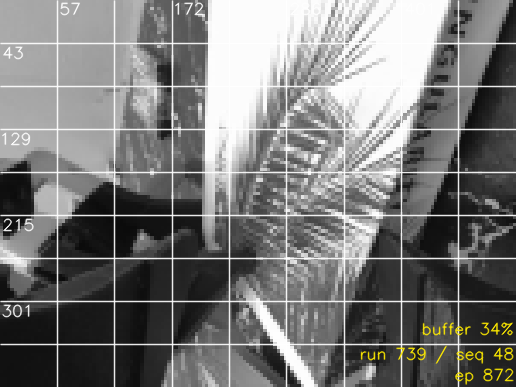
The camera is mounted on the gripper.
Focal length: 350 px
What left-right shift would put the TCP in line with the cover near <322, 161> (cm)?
Right 1.8 centimetres
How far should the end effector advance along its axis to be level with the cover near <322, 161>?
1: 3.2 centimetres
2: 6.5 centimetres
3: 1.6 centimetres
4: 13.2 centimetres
1
